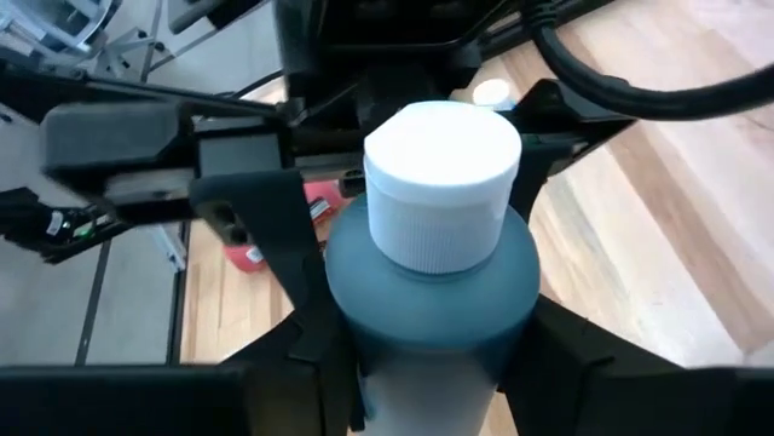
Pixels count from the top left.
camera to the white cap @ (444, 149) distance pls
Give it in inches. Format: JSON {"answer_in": 2.7}
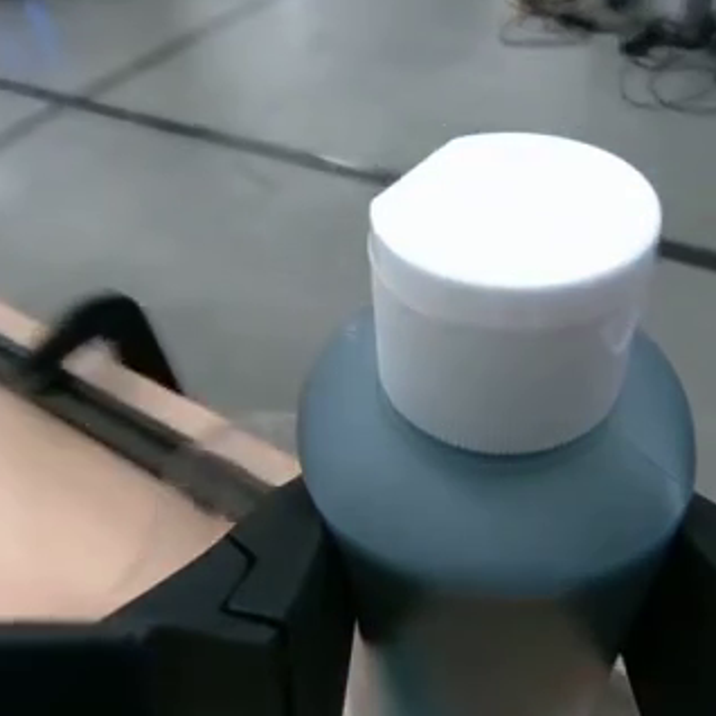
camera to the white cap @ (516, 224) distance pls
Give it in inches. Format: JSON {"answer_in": 2.6}
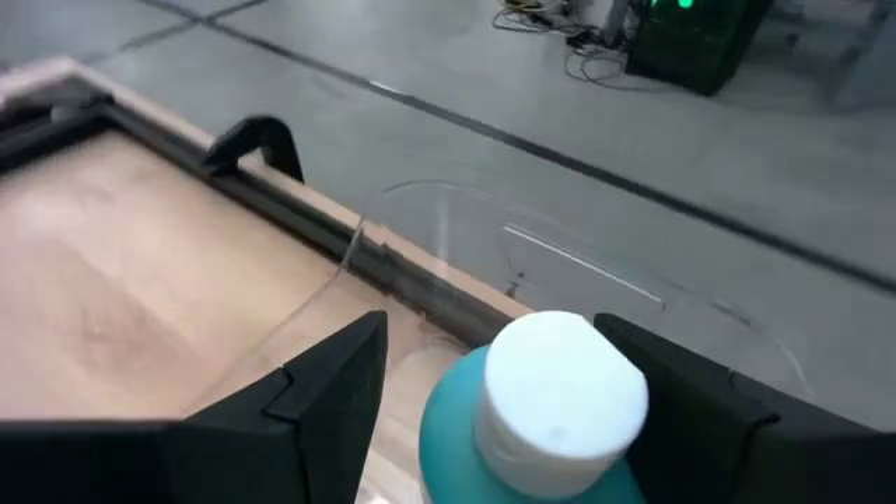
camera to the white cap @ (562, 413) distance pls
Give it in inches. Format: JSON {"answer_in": 2.7}
